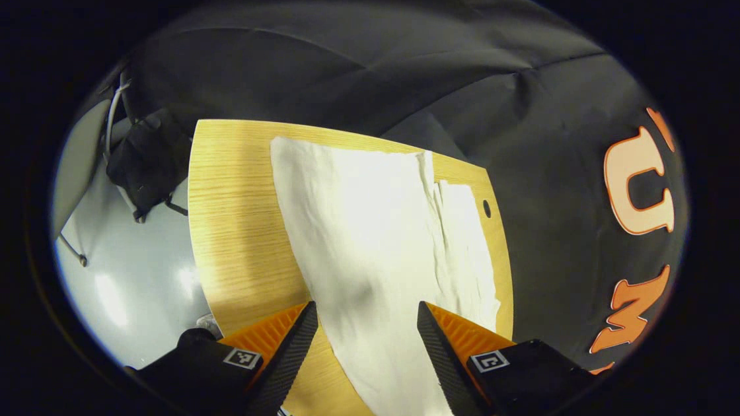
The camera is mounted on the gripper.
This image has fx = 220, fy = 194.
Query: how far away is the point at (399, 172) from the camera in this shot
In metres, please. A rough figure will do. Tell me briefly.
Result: Roughly 0.30 m from the viewpoint.
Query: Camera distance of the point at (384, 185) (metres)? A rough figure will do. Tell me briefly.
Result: About 0.28 m from the camera.
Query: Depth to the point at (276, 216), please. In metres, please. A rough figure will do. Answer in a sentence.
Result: The camera is 0.18 m from the point at (276, 216).
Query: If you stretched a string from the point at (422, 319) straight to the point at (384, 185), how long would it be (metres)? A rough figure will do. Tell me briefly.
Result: Looks like 0.19 m.
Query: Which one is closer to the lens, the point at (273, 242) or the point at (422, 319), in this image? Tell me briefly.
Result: The point at (422, 319).
